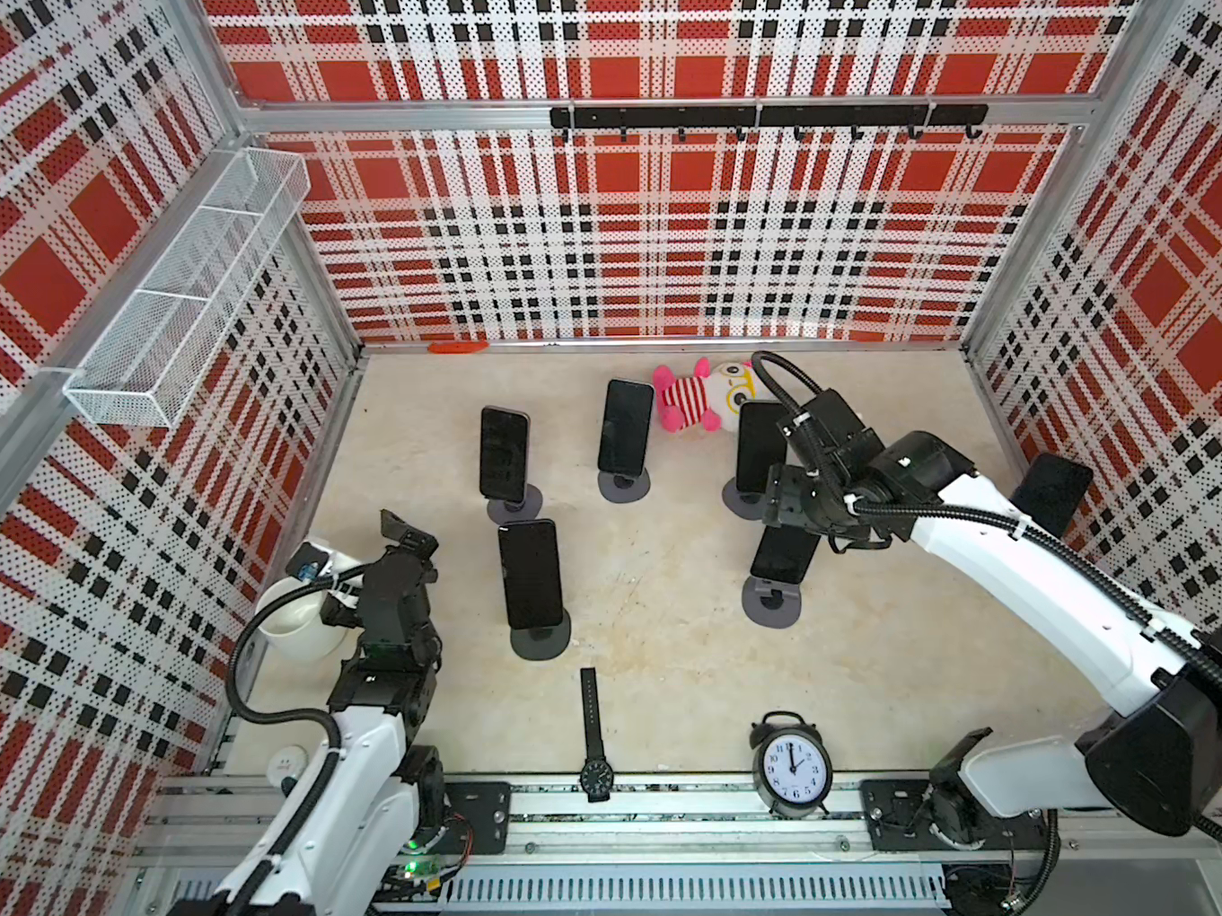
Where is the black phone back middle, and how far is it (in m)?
(624, 441), 0.963 m
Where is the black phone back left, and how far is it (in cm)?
(505, 431), 90.5 cm
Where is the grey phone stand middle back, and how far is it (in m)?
(622, 488), 1.030 m
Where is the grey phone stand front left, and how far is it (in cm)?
(549, 641), 88.2 cm
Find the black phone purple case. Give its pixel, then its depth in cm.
(533, 591), 82.7 cm
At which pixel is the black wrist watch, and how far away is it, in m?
(597, 779), 0.772 m
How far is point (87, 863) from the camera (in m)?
0.675
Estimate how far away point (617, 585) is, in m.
0.936
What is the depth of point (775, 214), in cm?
108.0
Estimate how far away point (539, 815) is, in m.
0.762
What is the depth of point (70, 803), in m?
0.653
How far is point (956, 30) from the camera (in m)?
0.846
